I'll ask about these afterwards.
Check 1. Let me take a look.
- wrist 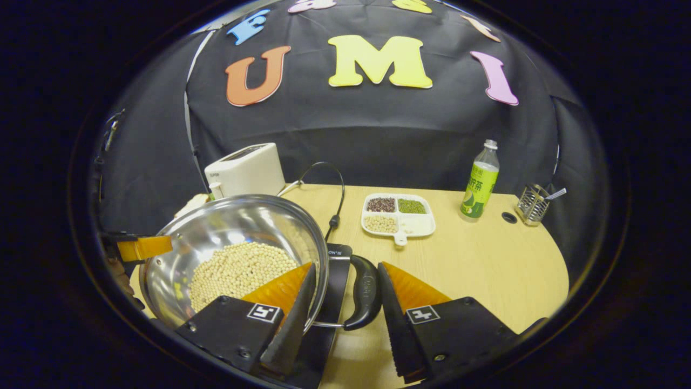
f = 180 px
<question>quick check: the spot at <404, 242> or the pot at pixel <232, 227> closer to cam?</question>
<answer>pot at pixel <232, 227></answer>
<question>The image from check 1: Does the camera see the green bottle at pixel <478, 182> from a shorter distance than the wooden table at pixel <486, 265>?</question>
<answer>No</answer>
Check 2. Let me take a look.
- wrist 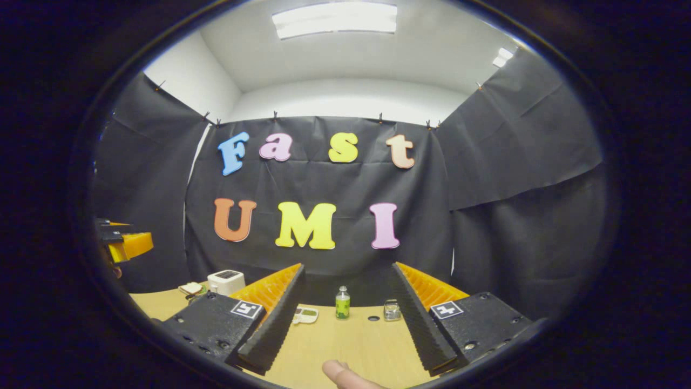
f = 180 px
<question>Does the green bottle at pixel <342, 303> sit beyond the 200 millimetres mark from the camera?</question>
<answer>Yes</answer>
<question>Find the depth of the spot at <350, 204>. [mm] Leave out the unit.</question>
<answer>1020</answer>
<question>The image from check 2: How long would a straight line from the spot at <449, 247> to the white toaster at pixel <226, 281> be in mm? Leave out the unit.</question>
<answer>1239</answer>
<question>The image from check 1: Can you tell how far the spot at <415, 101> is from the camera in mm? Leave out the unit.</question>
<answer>453</answer>
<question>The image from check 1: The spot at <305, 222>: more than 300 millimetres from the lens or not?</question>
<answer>No</answer>
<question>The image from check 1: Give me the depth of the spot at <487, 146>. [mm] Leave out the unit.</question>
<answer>250</answer>
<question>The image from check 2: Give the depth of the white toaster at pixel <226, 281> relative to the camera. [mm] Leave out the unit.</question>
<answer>549</answer>
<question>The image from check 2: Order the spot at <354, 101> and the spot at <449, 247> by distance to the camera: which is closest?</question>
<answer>spot at <449, 247></answer>
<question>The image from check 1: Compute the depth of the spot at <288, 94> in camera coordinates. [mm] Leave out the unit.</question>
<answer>486</answer>
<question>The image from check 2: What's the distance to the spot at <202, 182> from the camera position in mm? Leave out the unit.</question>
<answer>869</answer>
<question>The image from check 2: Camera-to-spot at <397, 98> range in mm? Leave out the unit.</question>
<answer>1755</answer>
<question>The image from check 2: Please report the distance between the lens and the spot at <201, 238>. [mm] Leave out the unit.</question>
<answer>786</answer>
